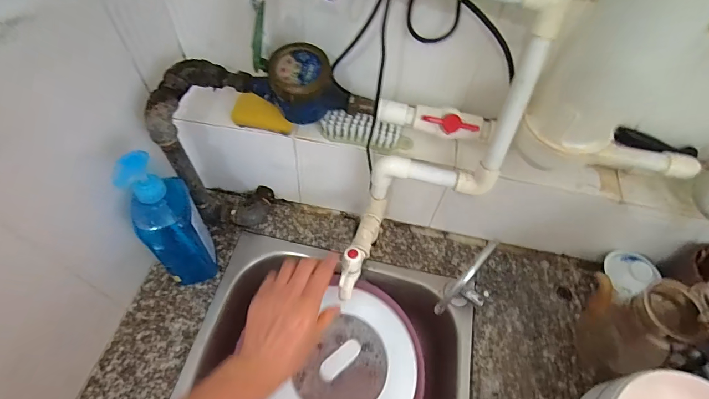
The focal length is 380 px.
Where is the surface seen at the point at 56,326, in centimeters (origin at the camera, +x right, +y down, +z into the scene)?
(-37.4, 16.0, 48.3)

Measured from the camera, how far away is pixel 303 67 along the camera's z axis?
49.7cm

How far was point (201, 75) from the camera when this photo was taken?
534 mm

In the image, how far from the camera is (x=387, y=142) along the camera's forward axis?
57.3cm

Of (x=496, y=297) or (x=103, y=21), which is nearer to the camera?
(x=103, y=21)

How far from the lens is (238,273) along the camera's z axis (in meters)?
0.649

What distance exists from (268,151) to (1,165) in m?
0.337

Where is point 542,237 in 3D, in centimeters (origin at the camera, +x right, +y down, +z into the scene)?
(34.7, 7.1, 69.8)

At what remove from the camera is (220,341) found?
593 millimetres

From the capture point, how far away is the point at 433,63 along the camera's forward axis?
0.550 m

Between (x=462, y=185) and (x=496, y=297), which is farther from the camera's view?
(x=496, y=297)

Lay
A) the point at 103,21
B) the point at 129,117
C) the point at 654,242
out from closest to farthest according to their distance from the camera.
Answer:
the point at 103,21, the point at 129,117, the point at 654,242

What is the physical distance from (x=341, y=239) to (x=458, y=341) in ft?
0.859

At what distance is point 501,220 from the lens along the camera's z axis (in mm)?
679

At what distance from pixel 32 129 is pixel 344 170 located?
1.317 feet

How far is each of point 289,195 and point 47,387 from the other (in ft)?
1.429

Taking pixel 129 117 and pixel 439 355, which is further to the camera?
pixel 439 355

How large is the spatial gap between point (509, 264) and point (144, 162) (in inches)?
23.86

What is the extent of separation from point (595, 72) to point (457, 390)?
1.554 feet

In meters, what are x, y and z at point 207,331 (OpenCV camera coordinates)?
(-0.230, 0.207, 0.600)

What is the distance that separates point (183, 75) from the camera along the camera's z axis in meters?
0.524

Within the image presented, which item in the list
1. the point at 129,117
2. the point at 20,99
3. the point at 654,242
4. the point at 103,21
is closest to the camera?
the point at 20,99

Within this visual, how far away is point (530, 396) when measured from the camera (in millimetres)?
573
